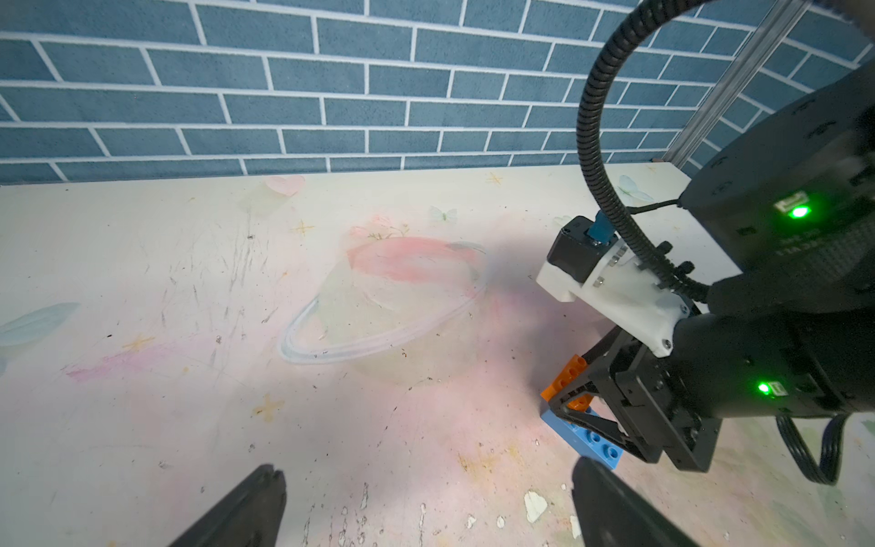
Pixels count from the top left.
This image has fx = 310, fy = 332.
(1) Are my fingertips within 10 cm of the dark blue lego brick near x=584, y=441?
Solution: No.
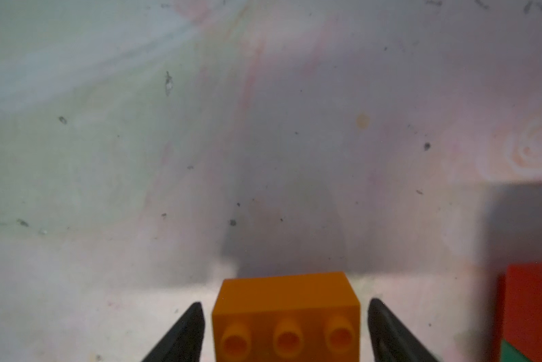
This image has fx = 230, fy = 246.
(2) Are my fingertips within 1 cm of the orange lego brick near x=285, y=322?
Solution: No.
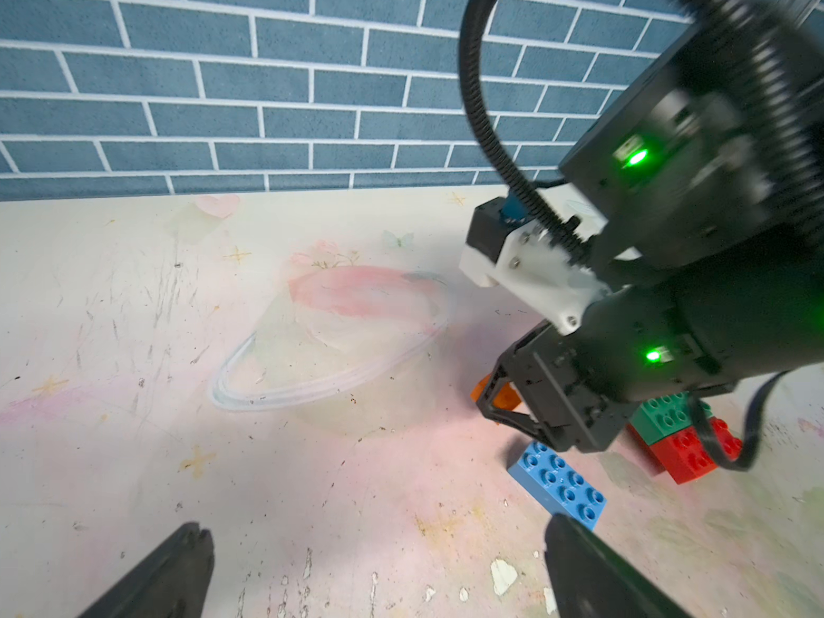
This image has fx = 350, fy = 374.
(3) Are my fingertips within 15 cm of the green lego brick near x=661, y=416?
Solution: No.
